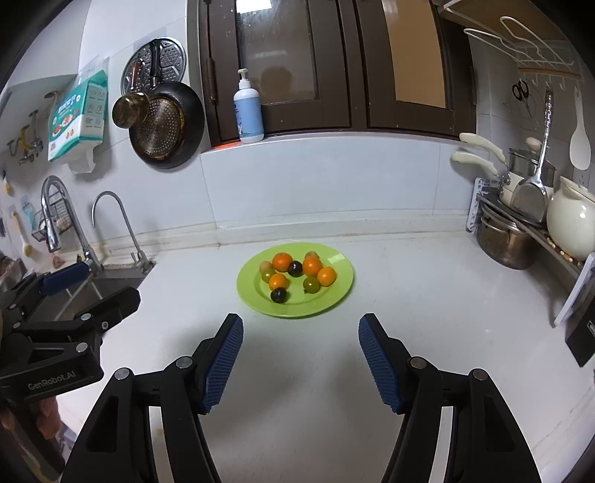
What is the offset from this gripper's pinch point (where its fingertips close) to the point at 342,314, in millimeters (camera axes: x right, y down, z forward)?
(66, 58, 227)

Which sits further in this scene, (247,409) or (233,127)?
(233,127)

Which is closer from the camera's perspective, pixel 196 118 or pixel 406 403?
pixel 406 403

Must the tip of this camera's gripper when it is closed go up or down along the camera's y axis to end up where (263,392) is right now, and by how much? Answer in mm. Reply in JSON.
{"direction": "down", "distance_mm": 138}

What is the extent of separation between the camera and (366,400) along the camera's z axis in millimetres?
229

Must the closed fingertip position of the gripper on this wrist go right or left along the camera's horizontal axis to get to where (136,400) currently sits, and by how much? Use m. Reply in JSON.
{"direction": "left", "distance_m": 0.060}

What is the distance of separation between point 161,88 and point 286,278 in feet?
1.709

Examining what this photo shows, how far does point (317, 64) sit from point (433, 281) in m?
0.557

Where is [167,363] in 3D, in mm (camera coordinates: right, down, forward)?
(-208, 169, 285)

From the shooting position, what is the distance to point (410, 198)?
0.523 meters

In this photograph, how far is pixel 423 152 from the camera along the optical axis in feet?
1.495

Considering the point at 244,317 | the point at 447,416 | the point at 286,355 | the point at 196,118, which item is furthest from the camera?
the point at 196,118

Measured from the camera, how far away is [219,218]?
1.853ft

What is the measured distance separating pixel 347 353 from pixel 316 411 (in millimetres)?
96

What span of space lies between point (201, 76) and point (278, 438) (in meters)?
0.729

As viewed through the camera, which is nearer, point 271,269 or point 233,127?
point 271,269

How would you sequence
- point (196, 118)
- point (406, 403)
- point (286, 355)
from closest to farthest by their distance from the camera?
point (406, 403) < point (286, 355) < point (196, 118)

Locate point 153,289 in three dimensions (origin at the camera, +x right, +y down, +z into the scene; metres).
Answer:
(-0.339, 0.080, 0.446)

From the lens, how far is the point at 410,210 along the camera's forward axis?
542 mm

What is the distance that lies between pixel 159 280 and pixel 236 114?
1.408 feet

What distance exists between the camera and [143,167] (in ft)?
1.564

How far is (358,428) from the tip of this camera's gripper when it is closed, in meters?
0.186

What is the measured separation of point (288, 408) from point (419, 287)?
1.011 ft

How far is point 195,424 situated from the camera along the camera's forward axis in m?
0.048

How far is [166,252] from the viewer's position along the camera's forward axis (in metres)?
0.590

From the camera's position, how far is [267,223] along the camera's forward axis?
569 mm

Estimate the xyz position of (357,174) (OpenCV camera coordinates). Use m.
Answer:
(0.132, -0.189, 0.498)
